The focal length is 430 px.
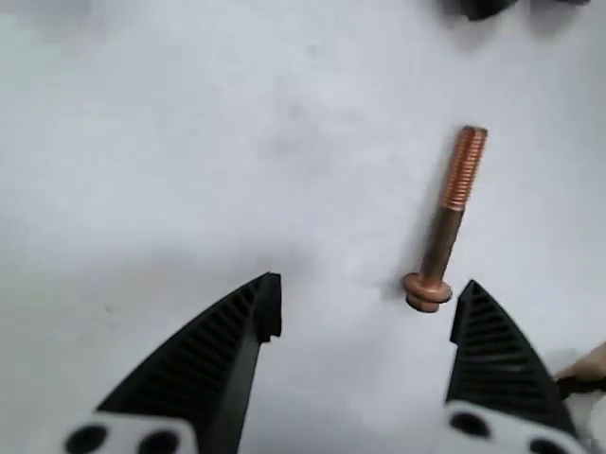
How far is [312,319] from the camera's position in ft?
0.621

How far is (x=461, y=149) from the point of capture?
6.19 inches

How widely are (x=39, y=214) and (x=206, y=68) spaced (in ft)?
0.258

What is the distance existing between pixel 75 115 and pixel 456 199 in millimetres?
136

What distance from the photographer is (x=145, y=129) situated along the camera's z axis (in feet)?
0.464

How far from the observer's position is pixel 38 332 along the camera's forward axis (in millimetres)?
173

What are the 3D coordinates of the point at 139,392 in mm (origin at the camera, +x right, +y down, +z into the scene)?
(-33, 33, 85)

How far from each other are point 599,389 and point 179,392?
0.818 feet

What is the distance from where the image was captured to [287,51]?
13.6 cm

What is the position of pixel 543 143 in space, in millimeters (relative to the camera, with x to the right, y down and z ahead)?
(91, -32, 164)

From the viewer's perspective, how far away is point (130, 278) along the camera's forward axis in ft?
0.548

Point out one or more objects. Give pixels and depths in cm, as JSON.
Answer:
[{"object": "copper bolt", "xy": [445, 222], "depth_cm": 16.7}]

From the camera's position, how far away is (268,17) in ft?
0.429

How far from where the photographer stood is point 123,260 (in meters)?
0.163

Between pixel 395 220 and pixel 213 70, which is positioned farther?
pixel 395 220

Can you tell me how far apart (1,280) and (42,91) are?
0.076 meters

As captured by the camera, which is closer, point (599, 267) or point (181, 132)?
point (181, 132)

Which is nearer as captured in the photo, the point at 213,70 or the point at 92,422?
the point at 92,422
